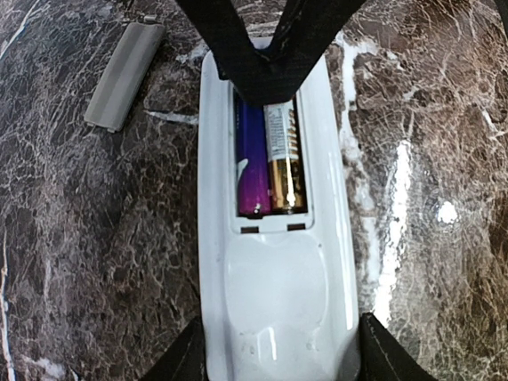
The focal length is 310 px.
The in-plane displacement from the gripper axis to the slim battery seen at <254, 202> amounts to 0.4 inches to the left and 1.6 inches up.
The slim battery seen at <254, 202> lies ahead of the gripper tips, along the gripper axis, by 0.7 inches.
